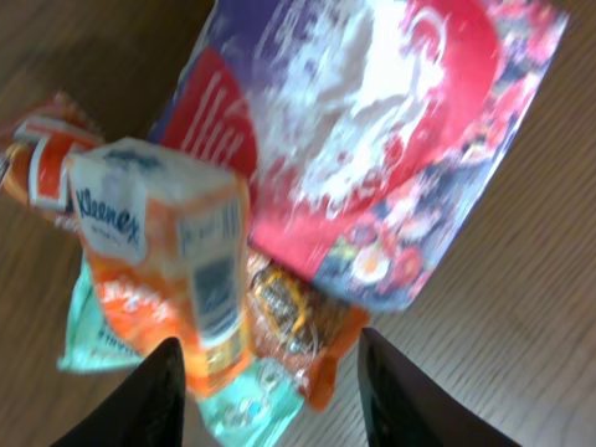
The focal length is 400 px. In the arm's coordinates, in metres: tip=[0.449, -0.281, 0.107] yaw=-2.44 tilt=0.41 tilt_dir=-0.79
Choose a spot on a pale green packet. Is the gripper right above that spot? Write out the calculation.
Pale green packet: at (97, 352)
Where the gripper would land: (266, 305)
Gap right in the picture ≈ -0.073 m
Gap up in the picture ≈ -0.025 m
Picture right, in the arm's axes = (cos(yaw), sin(yaw)) = (cos(-2.44), sin(-2.44)) = (-0.764, -0.645)
Picture up, in the arm's axes = (-sin(yaw), cos(yaw)) = (0.645, -0.764)
Move = gap right * picture right + gap up * picture up = -0.073 * (-0.764, -0.645) + (-0.025) * (0.645, -0.764) = (0.040, 0.066) m
Goal = tip + move = (0.449, -0.281) + (0.040, 0.066) = (0.489, -0.215) m
Distance to move = sqrt(0.040^2 + 0.066^2) = 0.077 m
Lined up (within 0.02 m)? 0.077 >= 0.02, so no
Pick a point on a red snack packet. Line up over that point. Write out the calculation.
Red snack packet: at (11, 163)
Where the gripper would land: (266, 305)
Gap right in the picture ≈ -0.087 m
Gap up in the picture ≈ 0.052 m
Picture right, in the arm's axes = (cos(yaw), sin(yaw)) = (cos(-2.44), sin(-2.44)) = (-0.764, -0.645)
Picture up, in the arm's axes = (-sin(yaw), cos(yaw)) = (0.645, -0.764)
Move = gap right * picture right + gap up * picture up = -0.087 * (-0.764, -0.645) + 0.052 * (0.645, -0.764) = (0.100, 0.016) m
Goal = tip + move = (0.449, -0.281) + (0.100, 0.016) = (0.549, -0.265) m
Distance to move = sqrt(0.100^2 + 0.016^2) = 0.101 m
Lined up before the move (within 0.02 m)? 0.101 >= 0.02, so no
